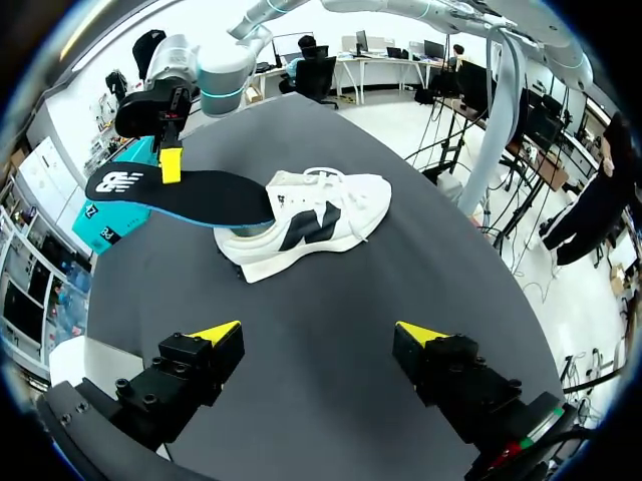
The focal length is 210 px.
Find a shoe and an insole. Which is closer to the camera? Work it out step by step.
Shoe: pixel (326, 209), depth: about 28.8 cm
Insole: pixel (208, 197), depth: about 20.9 cm
Comparison: 20.9 < 28.8
Closer to the camera: insole
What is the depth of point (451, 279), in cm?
27.8
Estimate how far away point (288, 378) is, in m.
0.232
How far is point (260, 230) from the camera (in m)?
0.272
